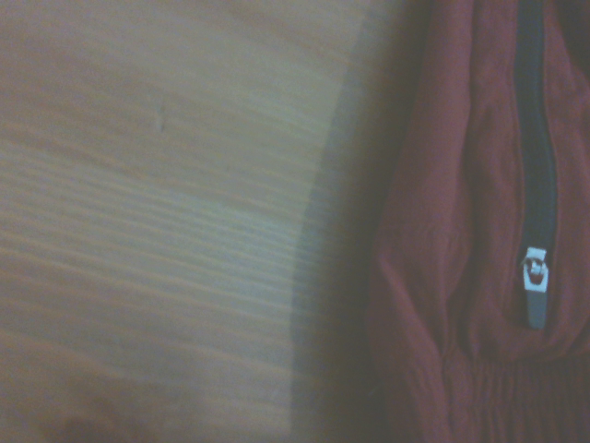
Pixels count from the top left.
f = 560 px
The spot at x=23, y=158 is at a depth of 12.0cm.
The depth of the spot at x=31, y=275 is 11.7cm.
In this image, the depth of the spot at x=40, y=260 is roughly 11.8cm.
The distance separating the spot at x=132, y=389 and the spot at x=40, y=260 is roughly 3.3cm.
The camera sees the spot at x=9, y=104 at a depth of 12.1cm.
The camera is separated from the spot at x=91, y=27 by 13.3cm.
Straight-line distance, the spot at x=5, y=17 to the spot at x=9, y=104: 2.0cm.
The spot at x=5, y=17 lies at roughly 12.4cm from the camera.
